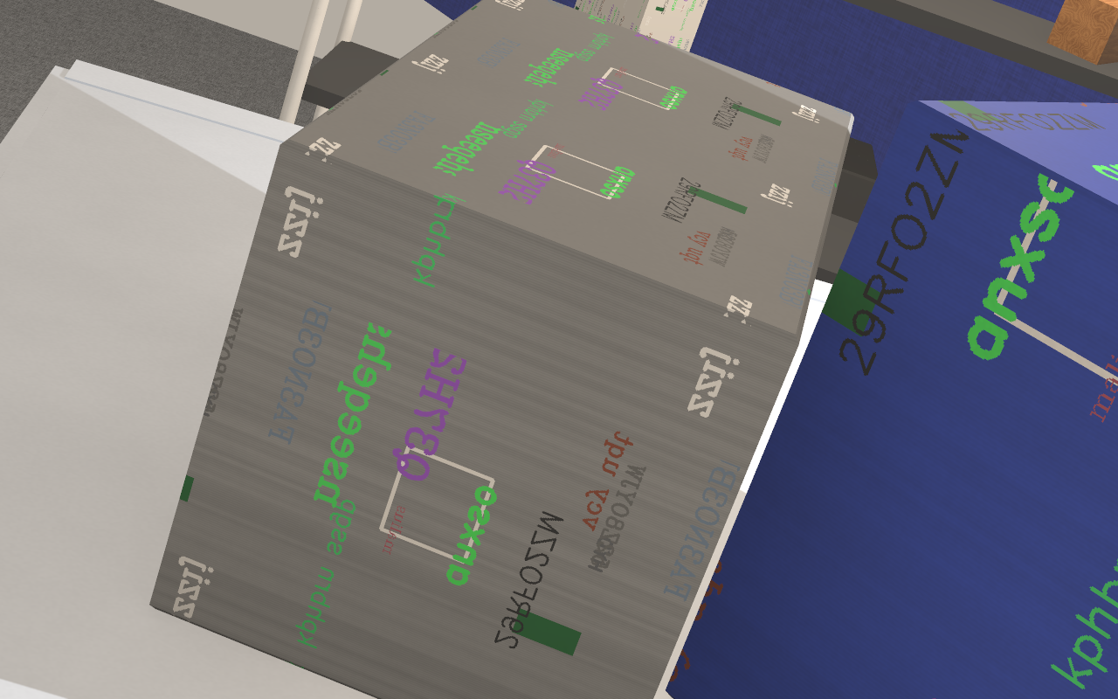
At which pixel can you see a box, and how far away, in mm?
(503, 362), 245 mm

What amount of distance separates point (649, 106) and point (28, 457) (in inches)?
4.34

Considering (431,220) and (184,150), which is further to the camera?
(184,150)

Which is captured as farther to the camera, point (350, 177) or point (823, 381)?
point (823, 381)

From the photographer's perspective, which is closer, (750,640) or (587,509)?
(587,509)

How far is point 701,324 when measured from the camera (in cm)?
23.9

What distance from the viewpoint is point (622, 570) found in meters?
0.252

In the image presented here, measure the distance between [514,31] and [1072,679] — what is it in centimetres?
14.3

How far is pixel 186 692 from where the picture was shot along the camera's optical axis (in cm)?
25.4

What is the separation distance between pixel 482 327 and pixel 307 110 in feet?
13.873

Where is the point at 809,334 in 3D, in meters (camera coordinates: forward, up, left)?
(0.453, 0.004, -0.058)

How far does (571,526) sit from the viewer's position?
25.1 cm

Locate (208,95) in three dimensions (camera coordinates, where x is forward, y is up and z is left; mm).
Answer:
(4276, 554, 766)

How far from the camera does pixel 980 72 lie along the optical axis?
4165 mm

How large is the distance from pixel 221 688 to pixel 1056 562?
0.109 m

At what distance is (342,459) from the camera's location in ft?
0.834

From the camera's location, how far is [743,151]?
1.000 feet

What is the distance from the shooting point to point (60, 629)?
10.13 inches
